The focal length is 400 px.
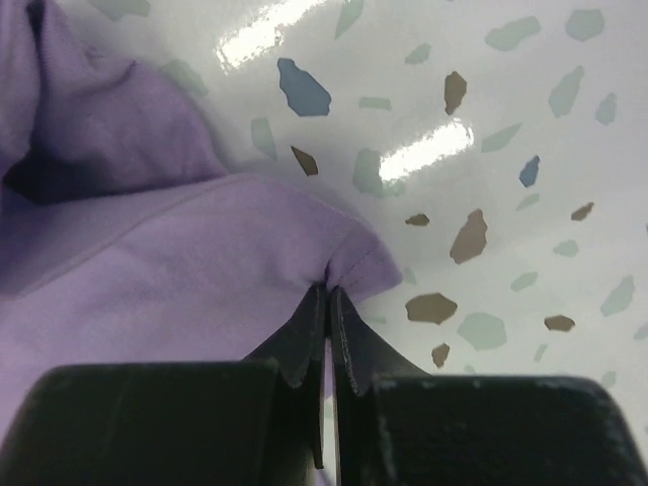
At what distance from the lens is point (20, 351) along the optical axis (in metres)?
0.161

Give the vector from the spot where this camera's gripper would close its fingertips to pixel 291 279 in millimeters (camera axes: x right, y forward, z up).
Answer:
(-14, 4, 6)

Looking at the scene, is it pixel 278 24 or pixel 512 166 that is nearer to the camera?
pixel 278 24

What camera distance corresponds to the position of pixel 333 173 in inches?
5.53

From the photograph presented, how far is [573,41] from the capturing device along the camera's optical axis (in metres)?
0.123

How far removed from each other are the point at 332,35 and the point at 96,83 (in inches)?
2.87

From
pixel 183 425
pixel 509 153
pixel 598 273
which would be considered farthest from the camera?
pixel 598 273

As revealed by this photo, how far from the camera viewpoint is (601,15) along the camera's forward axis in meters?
0.120

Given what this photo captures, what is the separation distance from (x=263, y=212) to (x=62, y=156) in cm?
6.8

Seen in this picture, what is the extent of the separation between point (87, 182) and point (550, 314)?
18.8 centimetres

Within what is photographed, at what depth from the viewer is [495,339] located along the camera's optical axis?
17.4 cm

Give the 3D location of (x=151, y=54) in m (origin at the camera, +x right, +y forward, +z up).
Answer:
(-0.056, 0.123, 0.061)

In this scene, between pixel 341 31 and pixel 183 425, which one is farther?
pixel 341 31

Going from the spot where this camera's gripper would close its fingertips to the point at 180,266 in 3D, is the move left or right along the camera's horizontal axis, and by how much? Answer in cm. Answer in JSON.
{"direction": "left", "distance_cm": 5.5}

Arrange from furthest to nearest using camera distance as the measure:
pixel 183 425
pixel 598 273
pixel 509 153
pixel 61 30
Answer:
1. pixel 598 273
2. pixel 509 153
3. pixel 61 30
4. pixel 183 425

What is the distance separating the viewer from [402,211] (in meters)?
0.147

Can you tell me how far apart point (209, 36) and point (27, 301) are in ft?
0.387

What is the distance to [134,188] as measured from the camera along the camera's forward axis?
0.140 meters

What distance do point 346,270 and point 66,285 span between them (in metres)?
0.105

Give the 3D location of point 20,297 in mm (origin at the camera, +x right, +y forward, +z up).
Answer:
(-117, 147, -18)

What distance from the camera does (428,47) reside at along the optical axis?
123mm

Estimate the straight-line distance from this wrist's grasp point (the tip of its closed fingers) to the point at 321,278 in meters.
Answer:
0.008

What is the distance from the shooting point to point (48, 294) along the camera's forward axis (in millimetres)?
148

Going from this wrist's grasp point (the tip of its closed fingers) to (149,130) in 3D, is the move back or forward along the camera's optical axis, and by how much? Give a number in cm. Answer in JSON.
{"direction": "back", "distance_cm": 2.0}

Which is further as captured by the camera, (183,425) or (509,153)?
(509,153)

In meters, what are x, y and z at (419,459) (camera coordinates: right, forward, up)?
(0.006, 0.029, -0.016)

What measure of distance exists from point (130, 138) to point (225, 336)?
0.272 ft
